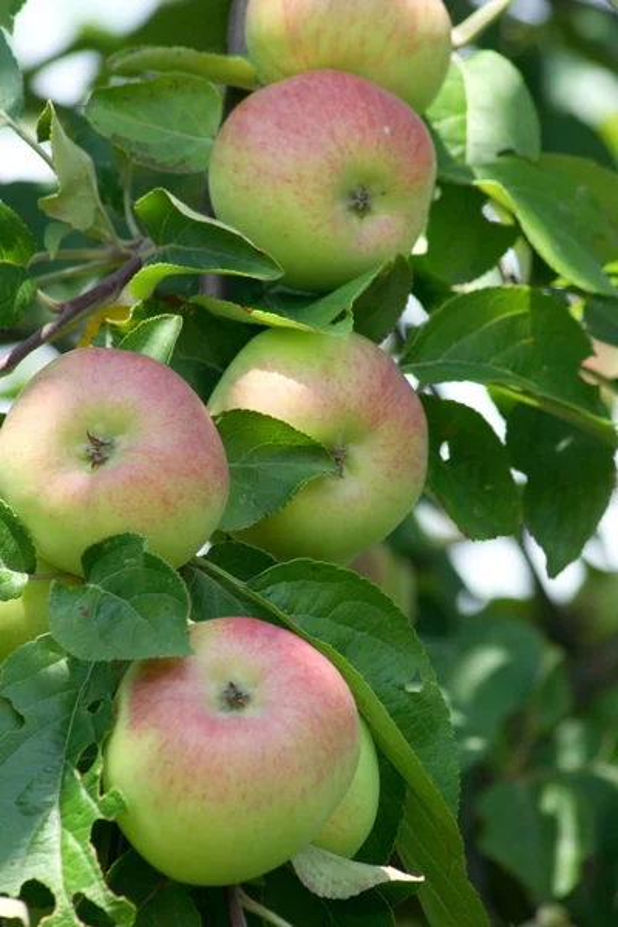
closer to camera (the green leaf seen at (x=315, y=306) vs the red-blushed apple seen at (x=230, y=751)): The red-blushed apple
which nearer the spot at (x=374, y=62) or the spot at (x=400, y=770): The spot at (x=400, y=770)
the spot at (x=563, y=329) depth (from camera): 75.2 cm
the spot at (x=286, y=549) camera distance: 66.7 cm
